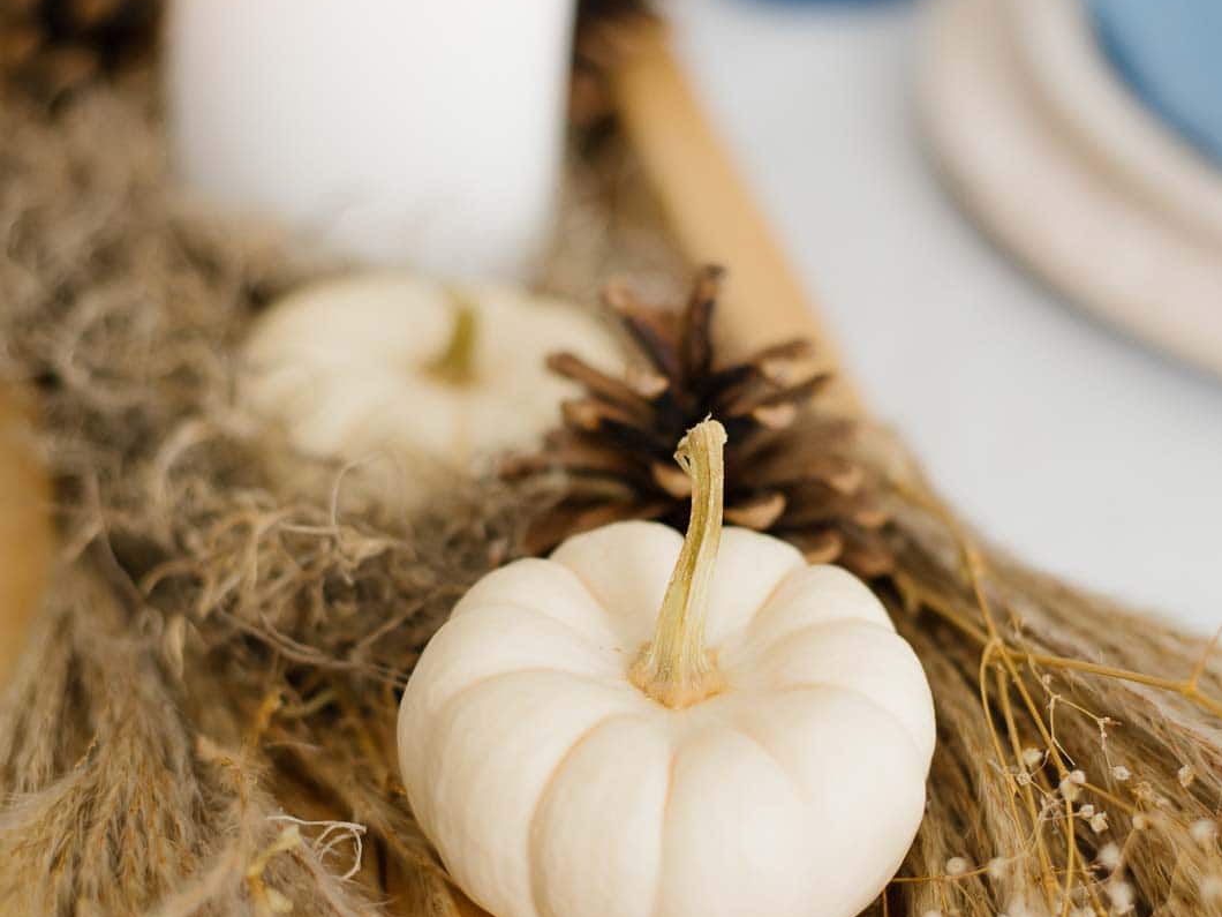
What depth does the camera see the mini white pumpkin @ 672,744 at? Reply in plain English. -> It's 40.9 cm away.
what's the gap in depth from the pumpkin stem @ 689,583 to the small pine cone @ 760,440
Reply in plain English. -> Close to 6.6 cm.
Is pixel 879,258 or is pixel 374,6 the farther one from the camera? Reply in plain English. -> Pixel 879,258 is deeper.
What depth does the camera see pixel 647,1 at? Reply in plain English. -> 71.2 cm, roughly.
Straight-line distance, the small pine cone @ 760,440 to the pumpkin stem @ 689,583? Reply in plain English. -> ~7.1 cm
